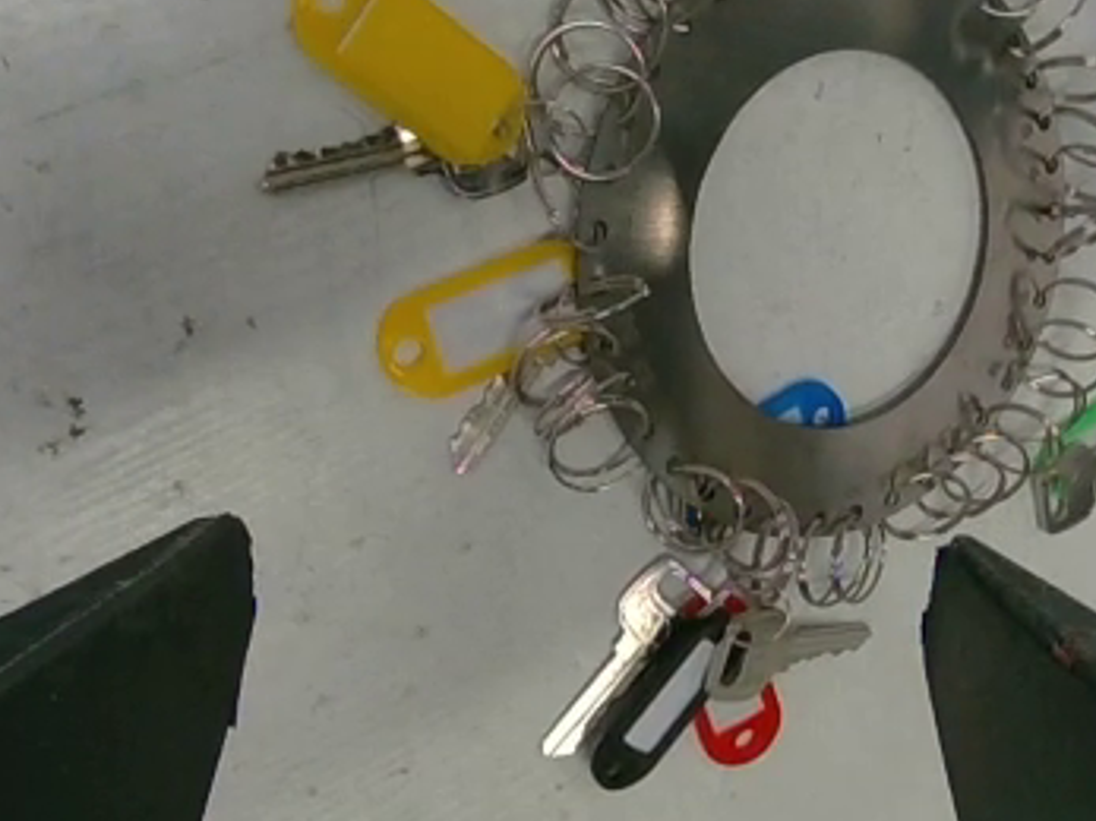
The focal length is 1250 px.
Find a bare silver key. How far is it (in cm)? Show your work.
Location: (649, 604)
Endpoints: (543, 744), (684, 570)
Size in pixels = √((684 − 543)² + (744 − 570)²) = 224 px
True size ≈ 5.1 cm
Distance from the camera = focal length × true size ÷ size in pixels = 1250 × 5.1 ÷ 224 = 28.5 cm
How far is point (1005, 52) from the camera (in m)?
0.296
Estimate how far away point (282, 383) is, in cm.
23.6
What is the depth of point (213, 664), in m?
0.136
